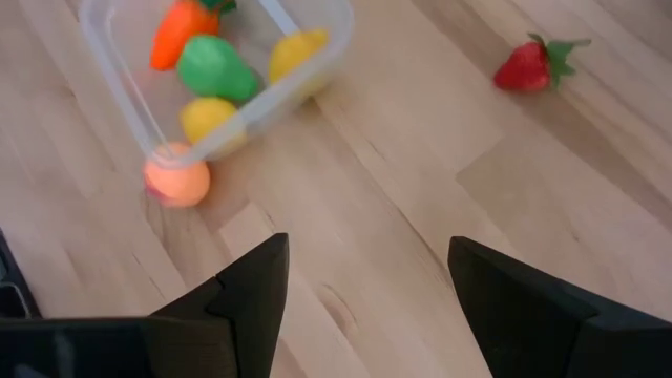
Along the approach axis only, how far from the fingertips to the toy strawberry @ [536, 67]? (Unit: mm)

141

Tell me the along-axis distance from the gripper's tips to the orange carrot. (Unit: mm)

208

Tell me if the toy strawberry @ [536, 67] is further right than the fingers.

yes

What is the two-direction offset between the gripper axis and the yellow toy lemon @ [301, 43]? (Unit: mm) Positive means right and down.

(-34, -70)

Need the left-right offset of the orange carrot wrt the fingertips. (Unit: mm) Use signs: + is right.

-127

